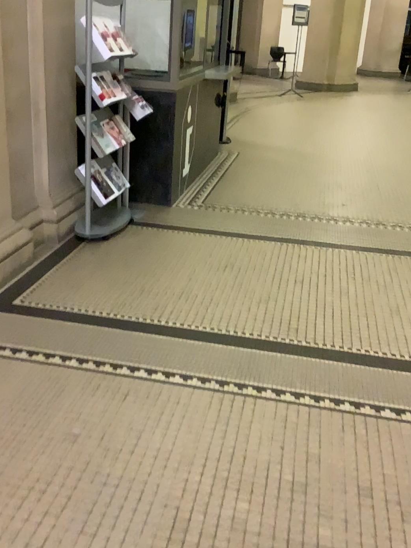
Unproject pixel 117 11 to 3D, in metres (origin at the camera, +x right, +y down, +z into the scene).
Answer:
(-0.63, -1.87, 4.46)

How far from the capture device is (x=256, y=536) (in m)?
1.92

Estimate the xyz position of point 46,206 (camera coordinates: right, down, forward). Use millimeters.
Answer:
(-1074, -452, 4197)

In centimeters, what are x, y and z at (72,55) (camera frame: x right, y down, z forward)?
(-90, -148, 423)

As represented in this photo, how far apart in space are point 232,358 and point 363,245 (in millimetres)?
2025

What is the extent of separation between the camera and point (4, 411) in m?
2.41

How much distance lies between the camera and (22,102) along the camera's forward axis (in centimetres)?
372

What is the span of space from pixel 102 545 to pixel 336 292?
90.0 inches

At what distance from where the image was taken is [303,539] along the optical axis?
1.92m

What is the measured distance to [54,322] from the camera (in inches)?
123

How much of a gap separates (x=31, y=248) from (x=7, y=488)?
2.19 metres

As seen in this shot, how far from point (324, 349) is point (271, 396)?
0.53 metres

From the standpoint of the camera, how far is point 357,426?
2.47 m

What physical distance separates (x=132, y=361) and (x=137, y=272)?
107cm

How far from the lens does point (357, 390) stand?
2728 millimetres

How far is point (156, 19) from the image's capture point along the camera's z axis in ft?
16.2

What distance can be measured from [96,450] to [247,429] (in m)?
0.58

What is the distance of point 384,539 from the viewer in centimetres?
194
